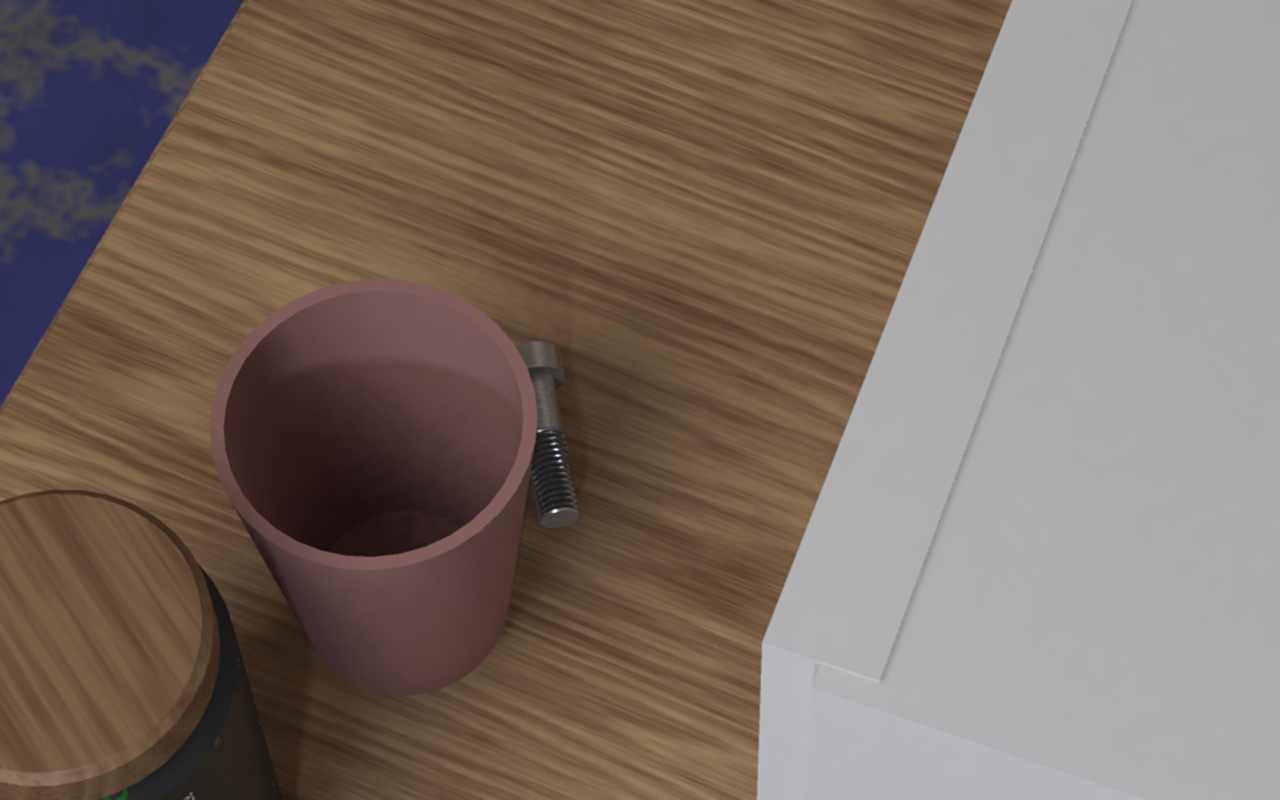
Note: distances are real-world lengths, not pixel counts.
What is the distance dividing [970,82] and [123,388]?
227 millimetres

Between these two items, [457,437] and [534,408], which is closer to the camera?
[534,408]

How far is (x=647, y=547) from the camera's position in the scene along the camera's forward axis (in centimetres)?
86.2

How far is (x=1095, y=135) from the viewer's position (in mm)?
486

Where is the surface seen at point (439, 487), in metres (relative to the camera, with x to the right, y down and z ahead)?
(-0.047, 0.021, 0.851)

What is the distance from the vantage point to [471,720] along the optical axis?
84.2 centimetres

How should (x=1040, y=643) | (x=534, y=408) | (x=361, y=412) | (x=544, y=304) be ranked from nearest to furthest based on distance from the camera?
1. (x=1040, y=643)
2. (x=534, y=408)
3. (x=361, y=412)
4. (x=544, y=304)

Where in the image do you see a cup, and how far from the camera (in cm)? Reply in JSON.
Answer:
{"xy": [382, 472], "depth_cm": 84.9}

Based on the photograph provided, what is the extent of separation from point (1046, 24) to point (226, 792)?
1.052ft

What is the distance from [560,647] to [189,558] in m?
0.146

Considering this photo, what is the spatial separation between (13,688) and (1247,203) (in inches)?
12.57

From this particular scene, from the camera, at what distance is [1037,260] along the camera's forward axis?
47.8 centimetres

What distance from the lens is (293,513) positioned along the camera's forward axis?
0.833 meters

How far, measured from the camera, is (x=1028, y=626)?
45.3cm

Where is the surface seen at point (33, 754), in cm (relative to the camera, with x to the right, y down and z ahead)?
(-11.8, 6.9, 70.6)

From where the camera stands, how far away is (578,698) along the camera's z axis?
0.844 meters

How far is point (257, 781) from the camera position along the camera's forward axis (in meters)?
0.773
